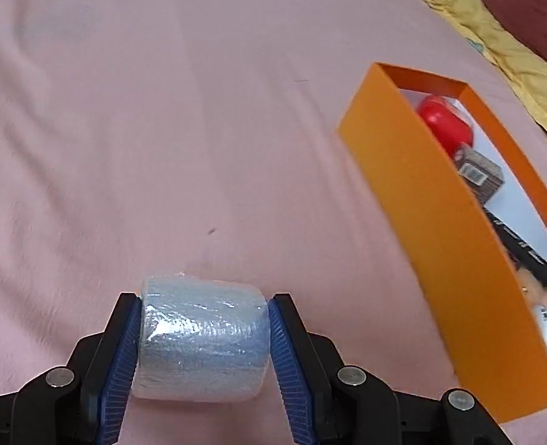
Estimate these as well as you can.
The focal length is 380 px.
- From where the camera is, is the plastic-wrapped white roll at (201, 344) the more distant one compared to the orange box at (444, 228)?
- Nope.
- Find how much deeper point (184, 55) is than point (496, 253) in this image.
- 9.0 cm.
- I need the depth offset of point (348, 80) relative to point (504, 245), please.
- 8.9 cm.
